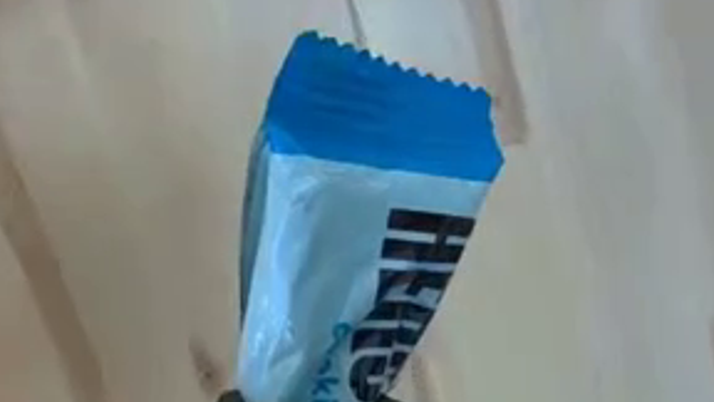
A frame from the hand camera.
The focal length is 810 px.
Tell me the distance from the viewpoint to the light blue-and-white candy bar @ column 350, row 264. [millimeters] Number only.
87
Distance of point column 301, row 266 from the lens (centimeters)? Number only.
8.5
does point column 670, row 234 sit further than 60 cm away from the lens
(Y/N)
N
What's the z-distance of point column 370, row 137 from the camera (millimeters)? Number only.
86
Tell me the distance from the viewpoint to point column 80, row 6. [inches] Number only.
9.9
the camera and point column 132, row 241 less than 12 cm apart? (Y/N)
N
